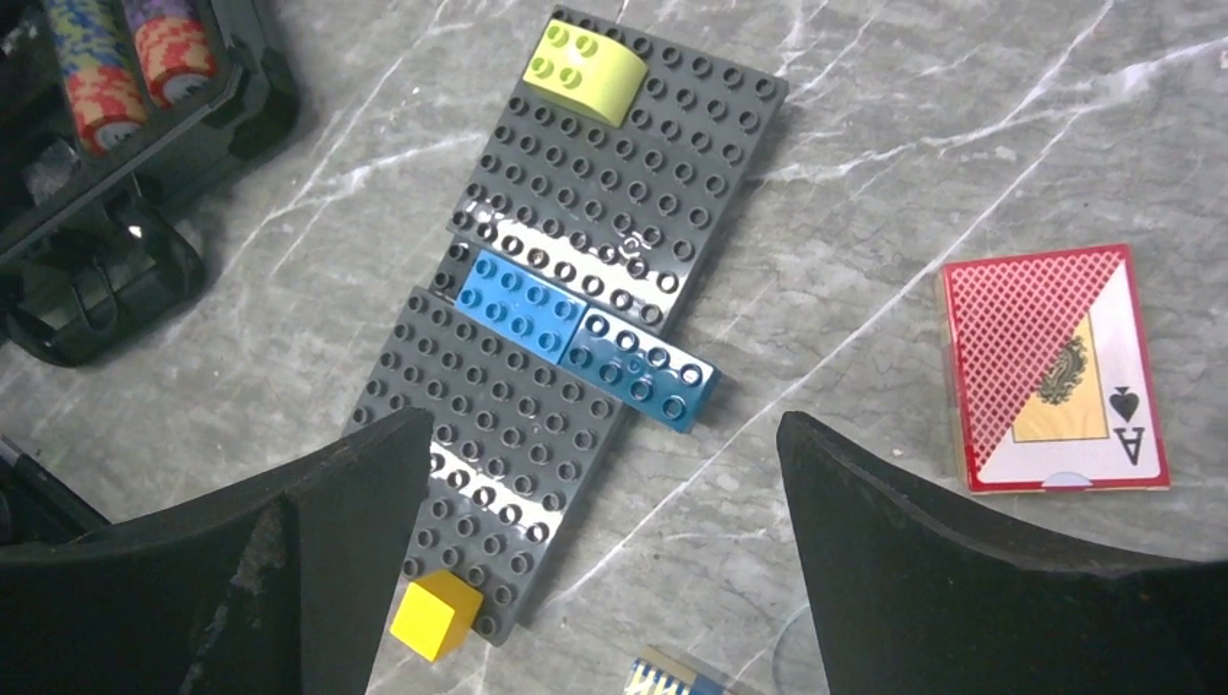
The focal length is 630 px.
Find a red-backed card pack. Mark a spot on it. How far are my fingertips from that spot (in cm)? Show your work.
Where the fingertips would meet: pixel (601, 423), depth ≈ 14.9 cm
Red-backed card pack: pixel (1050, 369), depth ≈ 23.5 cm
Ahead = object depth - fingertip depth = 23.5 - 14.9 = 8.6 cm
Right of the fingertips ≈ 16.6 cm
Down from the fingertips ≈ -0.9 cm
Straight-line distance = √(ahead² + right² + down²) = √(8.6² + 16.6² + (-0.9)²) = 18.7 cm
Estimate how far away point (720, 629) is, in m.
0.279
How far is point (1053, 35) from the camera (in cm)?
26.7
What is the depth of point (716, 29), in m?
0.312
